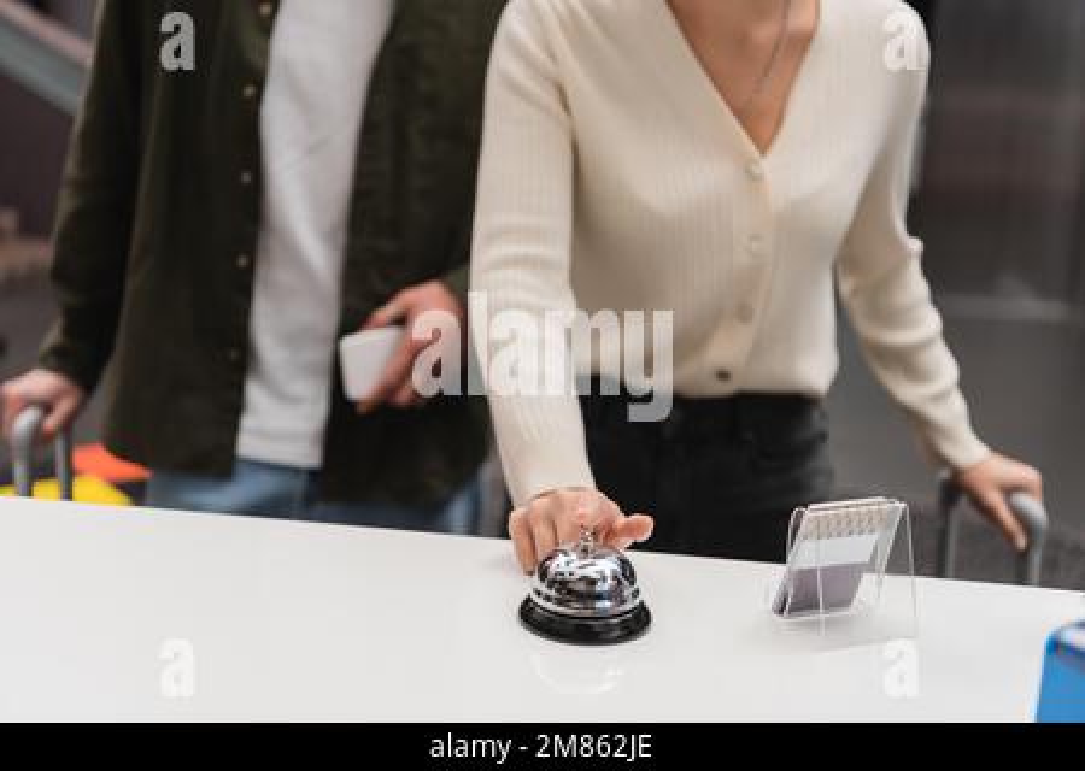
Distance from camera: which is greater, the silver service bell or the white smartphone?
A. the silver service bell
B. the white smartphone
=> B.
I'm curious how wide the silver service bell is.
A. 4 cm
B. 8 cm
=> B.
